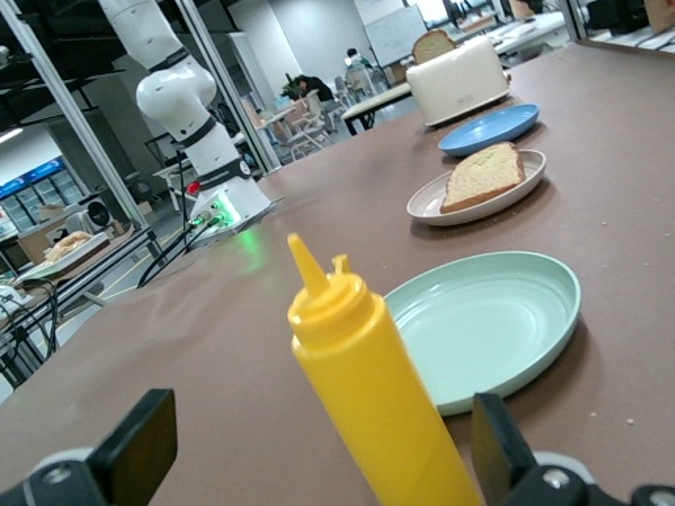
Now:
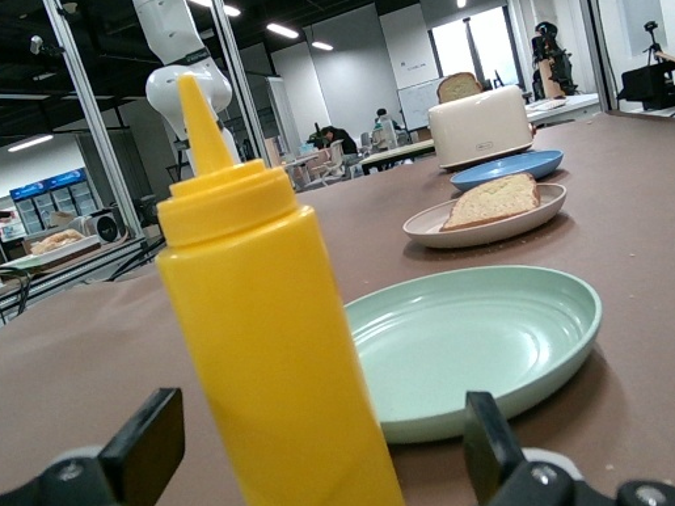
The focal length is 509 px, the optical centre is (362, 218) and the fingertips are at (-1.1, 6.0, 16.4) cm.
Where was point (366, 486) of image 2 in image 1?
[441, 466]
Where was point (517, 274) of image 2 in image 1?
[513, 259]
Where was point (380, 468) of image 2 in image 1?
[449, 450]
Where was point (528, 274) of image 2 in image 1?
[523, 258]
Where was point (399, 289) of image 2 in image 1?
[419, 279]
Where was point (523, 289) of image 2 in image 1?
[520, 270]
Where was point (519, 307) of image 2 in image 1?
[518, 286]
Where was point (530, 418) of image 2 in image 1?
[534, 385]
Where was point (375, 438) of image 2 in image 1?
[444, 432]
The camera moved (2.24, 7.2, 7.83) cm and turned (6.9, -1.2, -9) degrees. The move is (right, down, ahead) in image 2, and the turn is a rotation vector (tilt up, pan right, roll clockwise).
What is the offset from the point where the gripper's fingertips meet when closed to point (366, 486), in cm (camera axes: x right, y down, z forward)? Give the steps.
Same point in image 1: (441, 466)
Lens distortion: small
With the camera's turn undone = (441, 466) rotated by (-6.9, 1.2, 9) degrees = (410, 559)
Disparity in y = 559 − 486 = 73 px
Pixels from centre = 559 − 218 = 341 px
Depth = (focal length × move down − pixels from centre × move ahead) / disparity = (509 × 7.2 − 341 × 7.83) / 73 = (3664.8 − 2670.03) / 73 = 994.77 / 73 = 13.6 cm
Right of the camera = (x − centre x) × depth / focal length = (366 − 362) × 13.6 / 509 = 0.1 cm
Down from the camera = (y − centre y) × depth / focal length = (486 − 218) × 13.6 / 509 = 7.2 cm
Offset = (right, down, depth) − fingertips = (0.1, 7.2, 13.6) − (-1.1, 6.0, 16.4) = (1.2, 1.2, -2.8) cm
Is that point where the fingertips would close? maybe
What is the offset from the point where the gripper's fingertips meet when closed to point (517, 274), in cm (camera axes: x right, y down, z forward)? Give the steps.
Same point in image 1: (513, 259)
Lens distortion: small
With the camera's turn undone = (513, 259) rotated by (-6.9, 1.2, 9) degrees = (514, 347)
Disparity in y = 347 − 274 = 73 px
Pixels from centre = 347 − 218 = 129 px
Depth = (focal length × move down − pixels from centre × move ahead) / disparity = (509 × 7.2 − 129 × 7.83) / 73 = (3664.8 − 1010.07) / 73 = 2654.73 / 73 = 36.4 cm
Right of the camera = (x − centre x) × depth / focal length = (517 − 362) × 36.4 / 509 = 11.1 cm
Down from the camera = (y − centre y) × depth / focal length = (274 − 218) × 36.4 / 509 = 4.0 cm
Offset = (right, down, depth) − fingertips = (11.1, 4.0, 36.4) − (-1.1, 6.0, 16.4) = (12.2, -2.0, 20.0) cm
Is that point where the fingertips would close? no
